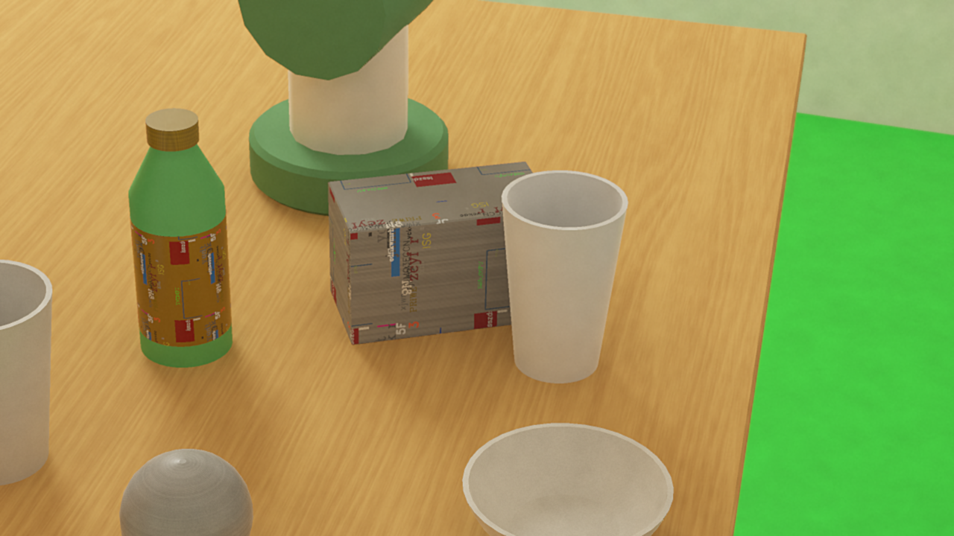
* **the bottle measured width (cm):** 5.5
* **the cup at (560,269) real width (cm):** 6.2
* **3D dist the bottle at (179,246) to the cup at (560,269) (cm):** 22.0
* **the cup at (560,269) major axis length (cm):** 12.5
